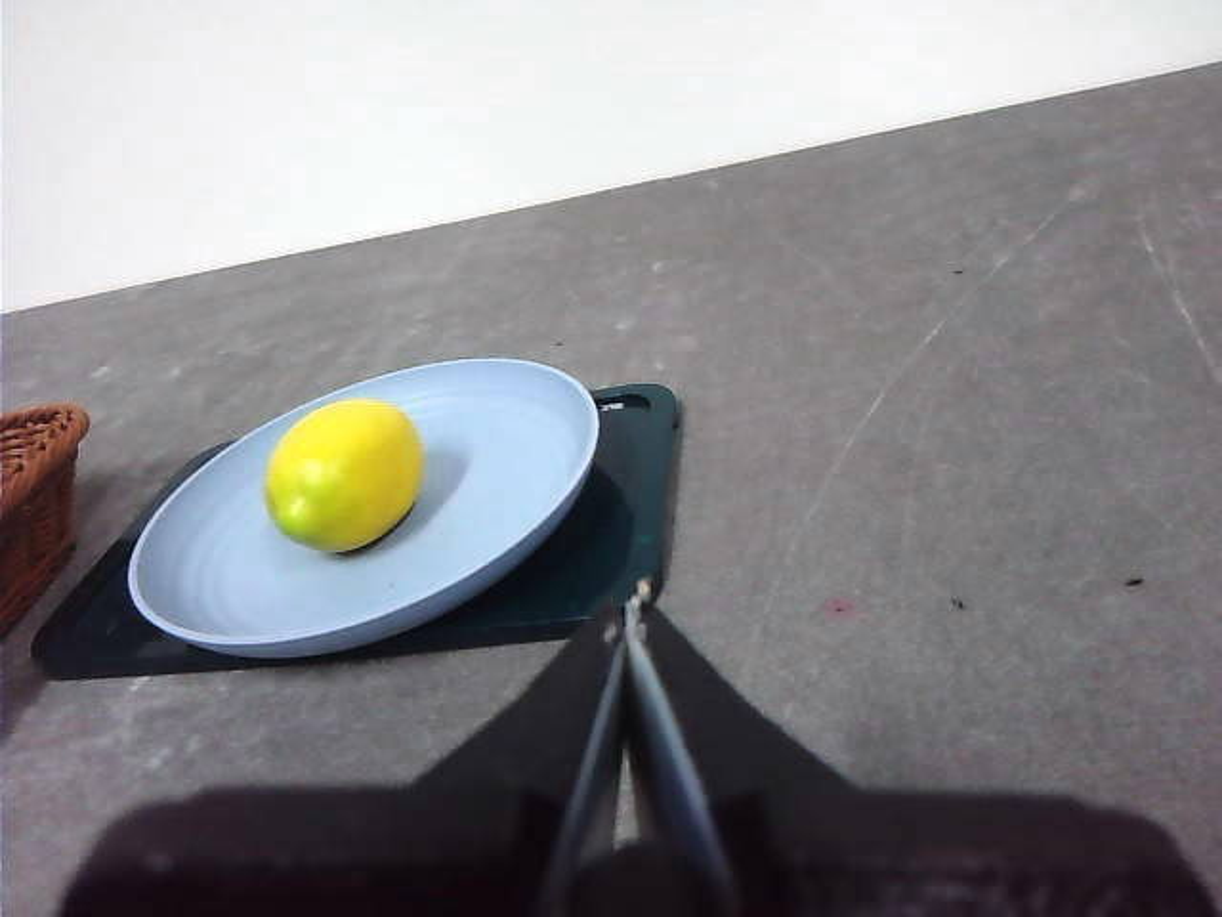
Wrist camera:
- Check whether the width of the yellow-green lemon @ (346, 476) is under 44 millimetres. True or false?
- False.
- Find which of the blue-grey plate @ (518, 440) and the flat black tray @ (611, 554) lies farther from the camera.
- The blue-grey plate.
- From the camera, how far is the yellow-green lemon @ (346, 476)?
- ~33.0 centimetres.
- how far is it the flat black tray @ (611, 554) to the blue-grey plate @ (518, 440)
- ~9.5 centimetres.
